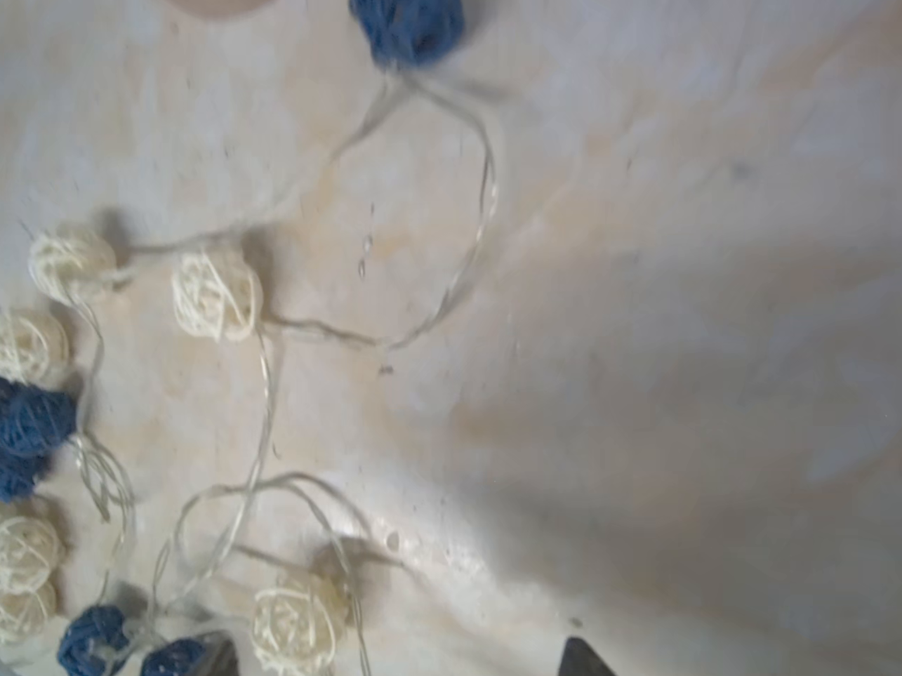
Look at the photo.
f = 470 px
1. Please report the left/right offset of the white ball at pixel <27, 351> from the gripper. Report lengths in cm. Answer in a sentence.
Relative to the jaws, the side-to-side position of the white ball at pixel <27, 351> is 15.8 cm left.
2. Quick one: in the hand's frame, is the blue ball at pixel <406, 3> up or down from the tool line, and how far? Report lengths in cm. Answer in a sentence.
For the arm to point straight at the blue ball at pixel <406, 3>, its up/down shift in gripper coordinates is 11.2 cm up.
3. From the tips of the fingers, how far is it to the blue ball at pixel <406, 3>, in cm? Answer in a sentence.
From the fingertips, the distance to the blue ball at pixel <406, 3> comes to 13.2 cm.
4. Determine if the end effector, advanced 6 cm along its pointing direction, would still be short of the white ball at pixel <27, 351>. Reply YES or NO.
YES
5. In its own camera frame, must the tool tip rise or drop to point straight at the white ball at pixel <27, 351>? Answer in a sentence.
To line up on the white ball at pixel <27, 351>, the camera view shows the gripper should go up.
